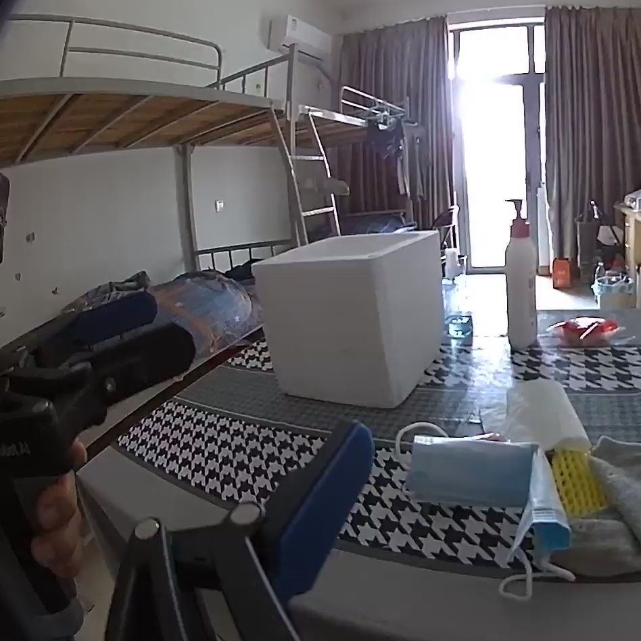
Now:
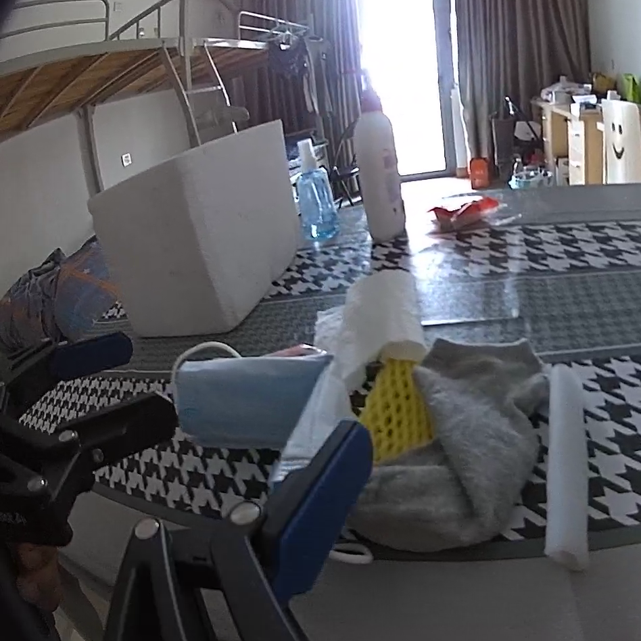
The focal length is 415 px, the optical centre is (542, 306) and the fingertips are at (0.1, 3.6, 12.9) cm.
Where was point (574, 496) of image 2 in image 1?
out of view
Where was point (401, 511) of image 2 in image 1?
[599, 547]
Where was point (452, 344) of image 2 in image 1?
[613, 443]
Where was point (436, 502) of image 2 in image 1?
[620, 541]
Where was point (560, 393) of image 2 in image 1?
out of view
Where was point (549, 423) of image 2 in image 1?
out of view
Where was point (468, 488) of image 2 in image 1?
[638, 535]
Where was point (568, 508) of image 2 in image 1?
out of view
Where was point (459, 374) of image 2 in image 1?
[619, 464]
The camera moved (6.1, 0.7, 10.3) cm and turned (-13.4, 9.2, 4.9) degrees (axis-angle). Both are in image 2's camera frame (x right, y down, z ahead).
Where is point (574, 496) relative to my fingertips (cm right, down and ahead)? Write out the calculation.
Match in image 1: out of view, so can't triangulate
Depth ≈ 15.8 cm
Right of the camera ≈ 1.3 cm
Down from the camera ≈ 7.8 cm
Offset = (right, down, depth) − fingertips = (1.3, 7.8, 15.8) − (0.1, 3.6, 12.9) = (1.2, 4.2, 2.9) cm
Between the fingers? no
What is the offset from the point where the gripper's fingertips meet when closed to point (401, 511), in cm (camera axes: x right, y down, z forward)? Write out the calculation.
Match in image 1: (599, 547)
Lens distortion: too large to triangulate
Depth ≈ 14.1 cm
Right of the camera ≈ -5.5 cm
Down from the camera ≈ 8.0 cm
Offset = (right, down, depth) − fingertips = (-5.5, 8.0, 14.1) − (0.1, 3.6, 12.9) = (-5.6, 4.4, 1.2) cm
Between the fingers? no
